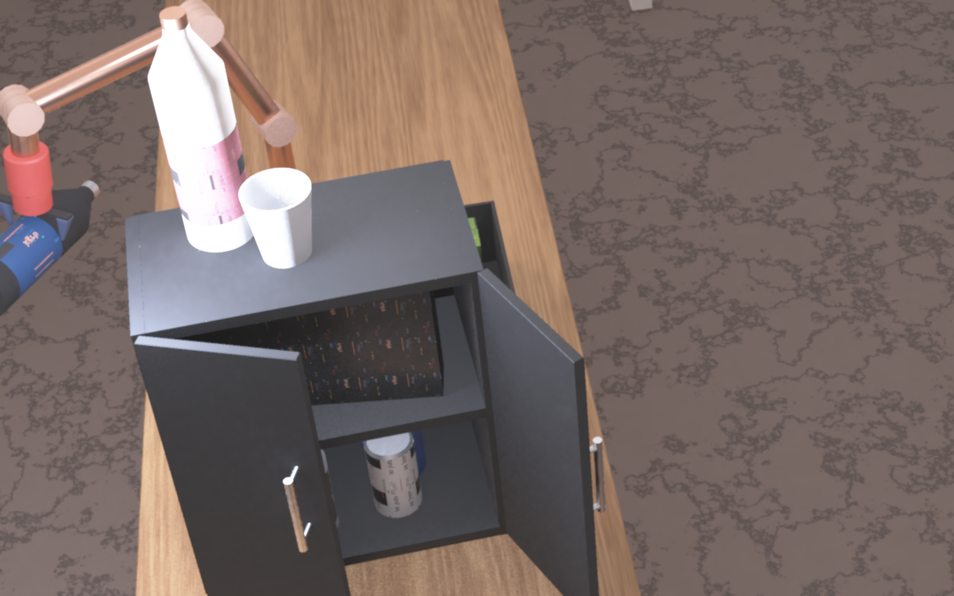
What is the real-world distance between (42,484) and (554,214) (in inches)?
50.71

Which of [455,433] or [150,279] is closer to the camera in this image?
[150,279]

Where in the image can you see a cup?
[279, 215]

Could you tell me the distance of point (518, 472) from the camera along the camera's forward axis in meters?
2.199

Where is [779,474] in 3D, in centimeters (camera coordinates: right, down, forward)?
(57.5, 33.6, 327.3)

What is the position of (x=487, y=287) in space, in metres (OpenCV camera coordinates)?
(0.012, -0.013, 2.030)

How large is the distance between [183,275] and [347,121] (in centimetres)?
109.2

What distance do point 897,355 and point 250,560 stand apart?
1.729 metres

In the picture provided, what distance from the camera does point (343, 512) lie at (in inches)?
93.40

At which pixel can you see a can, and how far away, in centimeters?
[393,474], 229.6 centimeters

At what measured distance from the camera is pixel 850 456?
329.3 cm

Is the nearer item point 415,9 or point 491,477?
point 491,477

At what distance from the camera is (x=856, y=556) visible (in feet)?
10.194

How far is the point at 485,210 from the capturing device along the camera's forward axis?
2713mm

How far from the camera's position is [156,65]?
6.454 feet

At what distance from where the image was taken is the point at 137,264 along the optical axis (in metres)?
2.105

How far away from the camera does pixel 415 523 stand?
234.6 centimetres

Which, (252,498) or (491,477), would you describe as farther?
(491,477)

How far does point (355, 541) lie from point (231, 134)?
0.615 metres
